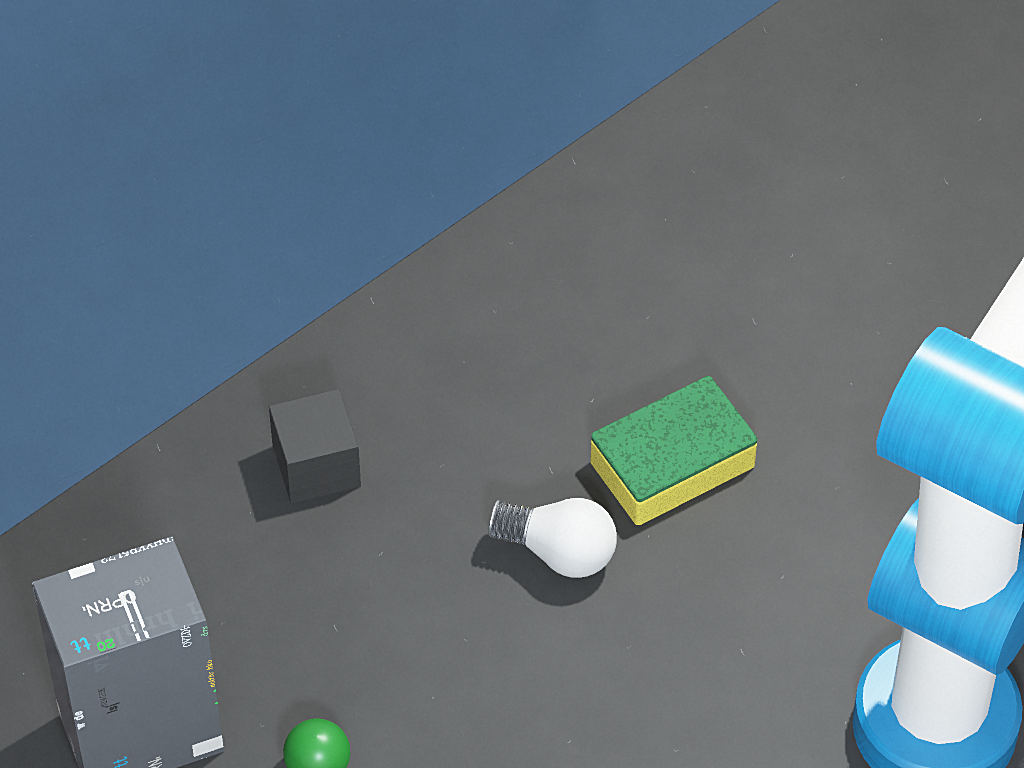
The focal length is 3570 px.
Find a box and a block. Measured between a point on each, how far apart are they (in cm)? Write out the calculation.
Box: at (131, 660), depth ≈ 216.6 cm
Block: at (315, 446), depth ≈ 237.3 cm
Offset across the image ≈ 16.1 cm
Depth offset = 237.3 - 216.6 = 20.7 cm
Distance = √(offset across the image² + depth offset²) = √(16.1² + 20.7²) = 26.2 cm
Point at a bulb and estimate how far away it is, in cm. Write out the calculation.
Pixel: (560, 533)
Edge pixels: (497, 538), (616, 538)
Size in the image = 616 - 497 = 119 px
Physical size ≈ 8.0 cm
Distance = focal length × physical size / size in the image = 3570 × 8.0 / 119 = 240.0 cm
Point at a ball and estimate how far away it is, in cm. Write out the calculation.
Pixel: (316, 745)
Edge pixels: (285, 743), (348, 743)
Size in the image = 348 - 285 = 63 px
Physical size ≈ 4.0 cm
Distance = focal length × physical size / size in the image = 3570 × 4.0 / 63 = 226.7 cm
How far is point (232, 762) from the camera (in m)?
2.292
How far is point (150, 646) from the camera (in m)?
2.161
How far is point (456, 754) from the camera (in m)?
2.295
